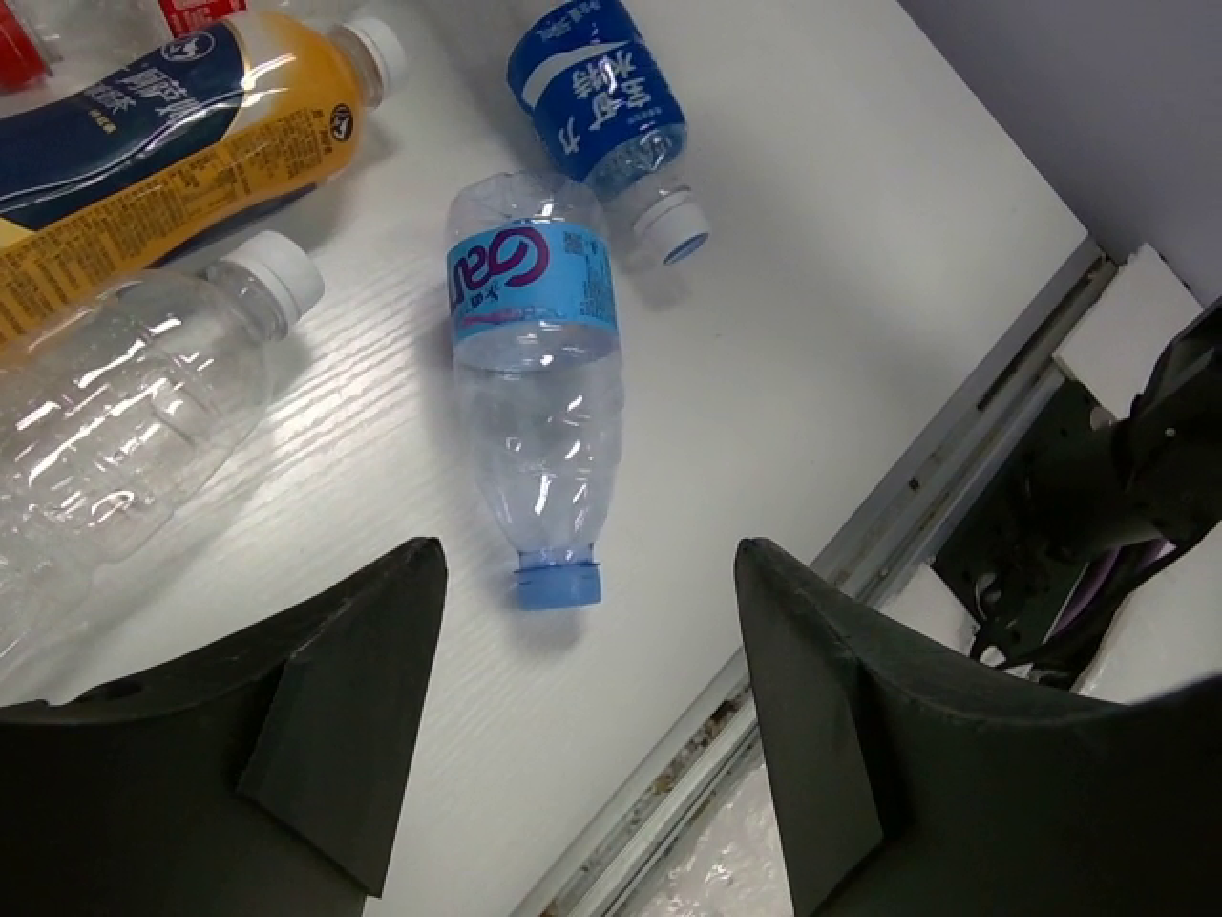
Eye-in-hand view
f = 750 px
- Which side of the photo, top or bottom, should a crop start from so that the orange bottle at x=151, y=144 disappears before the light-capped bottle at x=535, y=381?
[A] bottom
[B] top
- [B]
- Suppose the robot is aiming for the light-capped bottle at x=535, y=381 but is positioned above the orange bottle at x=151, y=144 by mistake. To fix this, should it move left or right?
[A] right
[B] left
- [A]
- Shove the orange bottle at x=151, y=144 toward the light-capped bottle at x=535, y=381: does it go left or right in this picture?
[A] left
[B] right
- [B]
